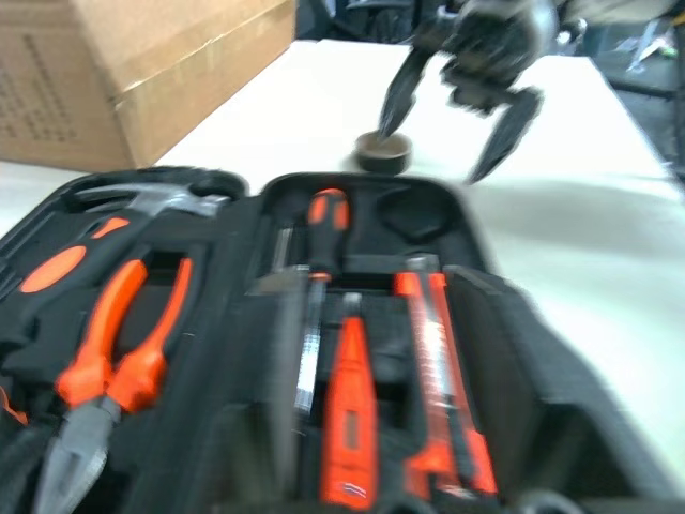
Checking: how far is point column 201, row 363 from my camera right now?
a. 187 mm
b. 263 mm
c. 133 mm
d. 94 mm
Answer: a. 187 mm
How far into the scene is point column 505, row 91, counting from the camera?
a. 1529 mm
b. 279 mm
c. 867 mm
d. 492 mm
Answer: b. 279 mm
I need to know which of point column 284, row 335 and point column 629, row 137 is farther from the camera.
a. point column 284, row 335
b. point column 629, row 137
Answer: b. point column 629, row 137
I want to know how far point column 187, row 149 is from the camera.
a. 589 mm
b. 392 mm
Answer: b. 392 mm
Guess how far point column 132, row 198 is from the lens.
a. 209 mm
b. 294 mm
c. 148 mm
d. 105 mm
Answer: b. 294 mm
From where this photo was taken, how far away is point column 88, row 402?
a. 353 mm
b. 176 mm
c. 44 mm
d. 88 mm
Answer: b. 176 mm
